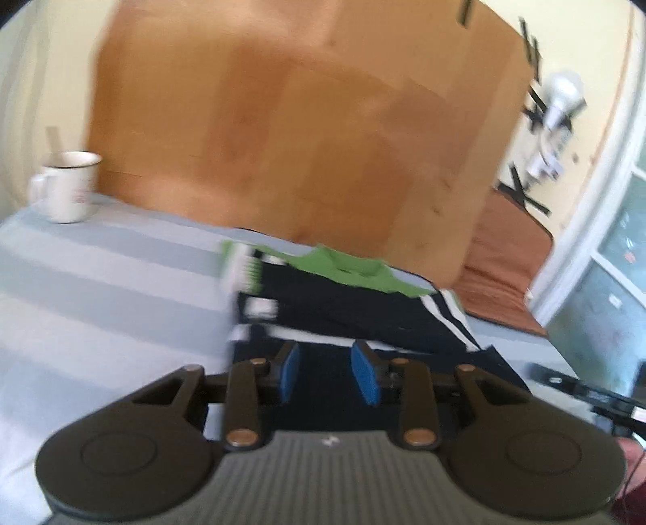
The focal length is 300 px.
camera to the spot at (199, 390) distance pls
Maybe 8.1 cm.
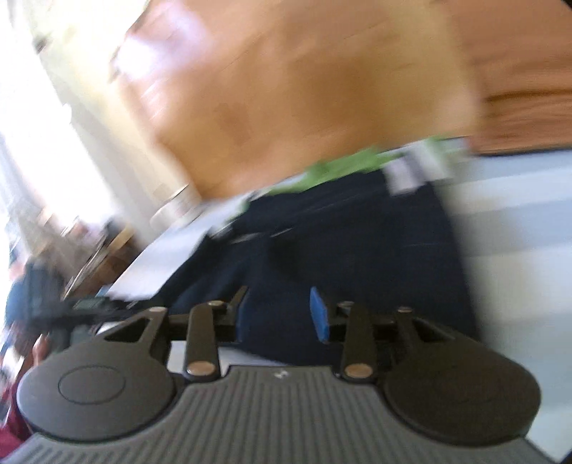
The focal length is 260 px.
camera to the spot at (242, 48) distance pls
Maybe 42.8 cm.
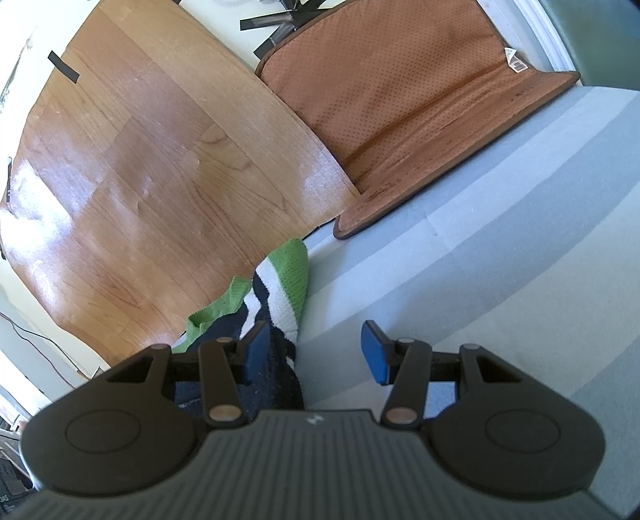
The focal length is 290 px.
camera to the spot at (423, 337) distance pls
Maybe 13.6 cm.
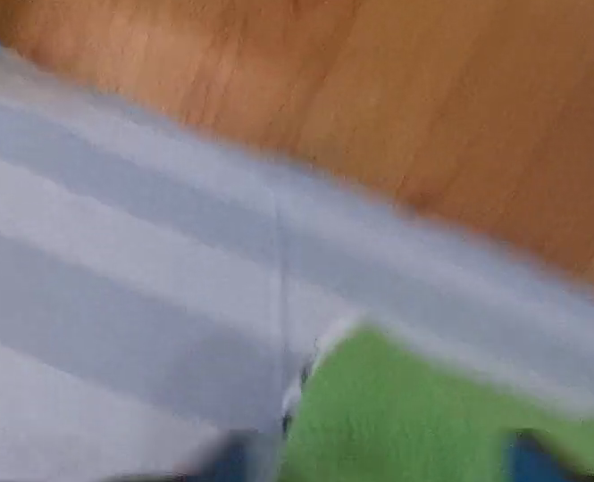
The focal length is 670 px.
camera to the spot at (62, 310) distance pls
Maybe 24.2 cm.
